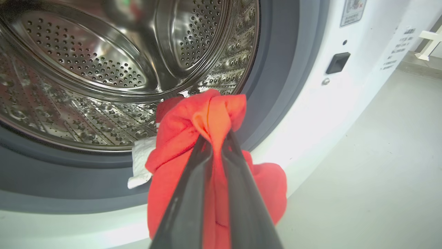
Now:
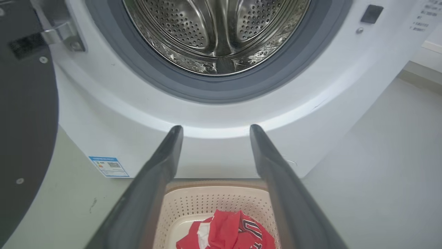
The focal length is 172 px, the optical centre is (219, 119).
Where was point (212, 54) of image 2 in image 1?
[157, 89]
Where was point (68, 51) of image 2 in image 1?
out of view
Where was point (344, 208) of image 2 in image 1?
[331, 213]
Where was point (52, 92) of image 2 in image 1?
out of view
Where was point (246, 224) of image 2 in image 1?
out of view
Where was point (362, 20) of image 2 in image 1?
[327, 72]
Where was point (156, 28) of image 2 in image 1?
[74, 80]
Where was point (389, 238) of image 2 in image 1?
[376, 228]
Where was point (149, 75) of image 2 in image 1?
[69, 203]
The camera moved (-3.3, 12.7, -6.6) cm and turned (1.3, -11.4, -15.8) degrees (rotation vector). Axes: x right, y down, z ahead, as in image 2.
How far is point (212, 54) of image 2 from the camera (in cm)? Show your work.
Same point in image 1: (157, 89)
Lens distortion: small
With the camera's turn undone = (157, 89) rotated by (-1.3, 11.4, 15.8) degrees = (203, 84)
Parallax in y = 84 - 54 = 30 px
Pixels from centre = 84 - 119 = -35 px
Depth = (focal length × move down - pixels from centre × move ahead) / parallax = (172 × 12.7 - (-35) × (-6.6)) / 30 = (2184.4 - 231) / 30 = 1953.4 / 30 = 65.1 cm
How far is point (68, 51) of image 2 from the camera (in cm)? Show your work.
Same point in image 1: out of view, so can't triangulate
Depth by eye ≈ 24.1 cm
